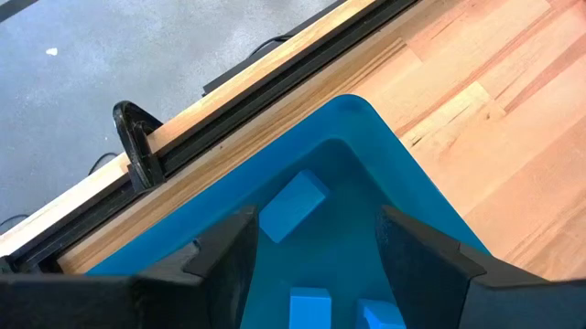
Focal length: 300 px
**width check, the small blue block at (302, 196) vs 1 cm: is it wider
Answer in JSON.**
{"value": true}

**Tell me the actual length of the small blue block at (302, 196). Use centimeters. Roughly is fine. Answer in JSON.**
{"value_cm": 6}

